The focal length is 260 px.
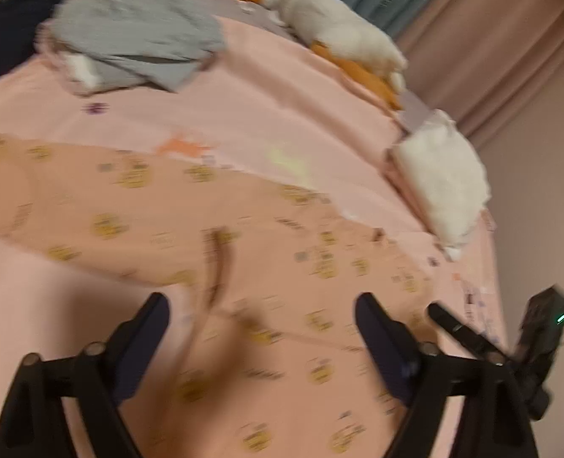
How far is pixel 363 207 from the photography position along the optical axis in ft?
1.31

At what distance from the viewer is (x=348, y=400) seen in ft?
0.69

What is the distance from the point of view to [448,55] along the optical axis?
0.86m

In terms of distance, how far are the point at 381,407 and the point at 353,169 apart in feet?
1.25

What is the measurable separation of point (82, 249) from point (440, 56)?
147.3 cm

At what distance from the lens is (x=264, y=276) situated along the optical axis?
235 millimetres

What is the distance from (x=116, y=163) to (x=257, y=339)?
8.23 inches

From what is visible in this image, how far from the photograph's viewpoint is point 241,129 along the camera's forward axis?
1.108ft

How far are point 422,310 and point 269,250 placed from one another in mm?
262

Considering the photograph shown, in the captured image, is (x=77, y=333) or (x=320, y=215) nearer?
(x=77, y=333)

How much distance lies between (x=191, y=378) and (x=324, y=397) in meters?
0.12

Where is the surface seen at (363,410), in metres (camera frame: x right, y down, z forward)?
(0.088, 0.188, 0.212)

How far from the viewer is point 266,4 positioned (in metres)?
0.65

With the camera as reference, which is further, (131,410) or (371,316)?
(131,410)

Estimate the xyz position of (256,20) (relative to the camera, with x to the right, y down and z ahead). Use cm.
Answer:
(-6.1, -60.2, 56.5)

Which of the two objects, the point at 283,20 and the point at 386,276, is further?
the point at 283,20

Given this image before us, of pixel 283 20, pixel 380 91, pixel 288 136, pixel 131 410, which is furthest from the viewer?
pixel 283 20

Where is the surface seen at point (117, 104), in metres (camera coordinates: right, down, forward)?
(-0.199, -0.153, 0.242)

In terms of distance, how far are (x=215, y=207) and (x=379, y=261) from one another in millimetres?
236

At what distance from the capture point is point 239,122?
34.5 centimetres

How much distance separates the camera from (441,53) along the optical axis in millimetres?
867

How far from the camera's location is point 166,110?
281 mm

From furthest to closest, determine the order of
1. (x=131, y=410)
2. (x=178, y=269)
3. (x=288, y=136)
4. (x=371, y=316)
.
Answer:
(x=288, y=136), (x=178, y=269), (x=131, y=410), (x=371, y=316)
